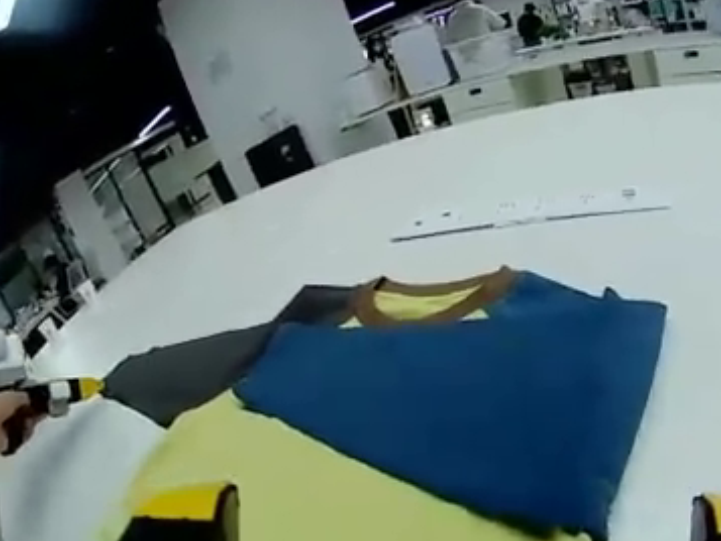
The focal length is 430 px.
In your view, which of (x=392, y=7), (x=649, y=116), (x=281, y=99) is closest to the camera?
(x=649, y=116)

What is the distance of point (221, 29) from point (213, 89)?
46.6 centimetres

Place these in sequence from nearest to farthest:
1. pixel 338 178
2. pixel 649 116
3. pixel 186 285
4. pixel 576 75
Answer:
pixel 649 116
pixel 186 285
pixel 338 178
pixel 576 75

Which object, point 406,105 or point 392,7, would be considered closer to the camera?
point 406,105

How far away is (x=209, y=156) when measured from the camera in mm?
3419

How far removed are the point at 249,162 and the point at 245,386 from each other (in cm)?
266.0

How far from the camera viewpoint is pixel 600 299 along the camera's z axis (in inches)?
8.83

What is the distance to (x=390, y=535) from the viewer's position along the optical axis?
0.542ft

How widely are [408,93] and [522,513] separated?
2.494 meters

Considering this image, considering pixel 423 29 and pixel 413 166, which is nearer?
pixel 413 166

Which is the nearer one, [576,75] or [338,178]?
[338,178]

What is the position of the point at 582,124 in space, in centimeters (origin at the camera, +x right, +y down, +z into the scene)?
(35.6, -25.2, 60.8)

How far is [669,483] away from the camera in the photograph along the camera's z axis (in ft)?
0.392

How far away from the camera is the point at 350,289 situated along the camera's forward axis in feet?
1.284

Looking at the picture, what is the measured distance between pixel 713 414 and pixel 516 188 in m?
0.364

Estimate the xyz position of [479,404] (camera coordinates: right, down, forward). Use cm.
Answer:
(5.9, 6.9, 20.3)

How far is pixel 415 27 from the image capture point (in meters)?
2.108

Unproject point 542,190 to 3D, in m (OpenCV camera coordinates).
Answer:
(0.192, -0.088, 0.421)

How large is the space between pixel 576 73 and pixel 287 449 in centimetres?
484.2

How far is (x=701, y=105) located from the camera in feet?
1.588

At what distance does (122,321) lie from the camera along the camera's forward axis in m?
0.791

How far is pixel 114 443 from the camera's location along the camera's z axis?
1.203ft

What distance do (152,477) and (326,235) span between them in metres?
0.407
